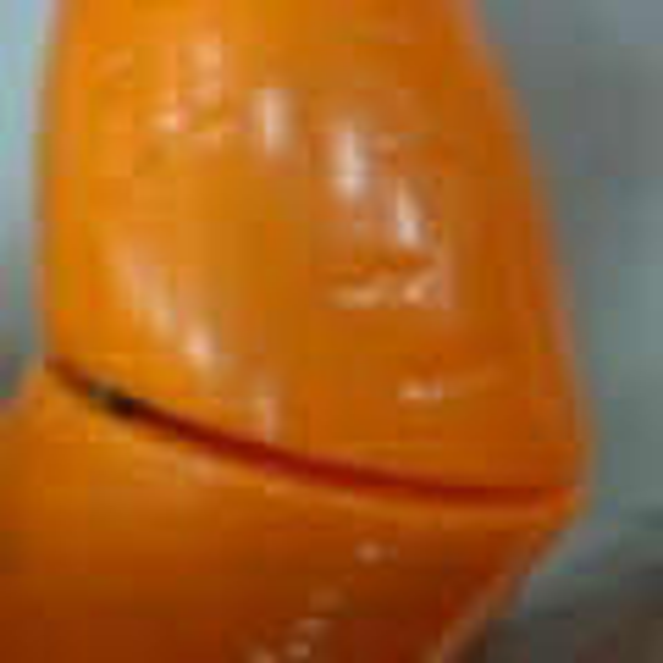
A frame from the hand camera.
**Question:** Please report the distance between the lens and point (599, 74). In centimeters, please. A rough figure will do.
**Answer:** 8 centimeters

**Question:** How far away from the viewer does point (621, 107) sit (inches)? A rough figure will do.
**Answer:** 3 inches

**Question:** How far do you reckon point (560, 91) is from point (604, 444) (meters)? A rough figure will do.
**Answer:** 0.03 meters

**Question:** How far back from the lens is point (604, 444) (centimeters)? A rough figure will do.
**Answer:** 8 centimeters

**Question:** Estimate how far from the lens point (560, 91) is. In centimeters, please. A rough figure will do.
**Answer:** 8 centimeters

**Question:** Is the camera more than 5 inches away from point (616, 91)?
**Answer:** No

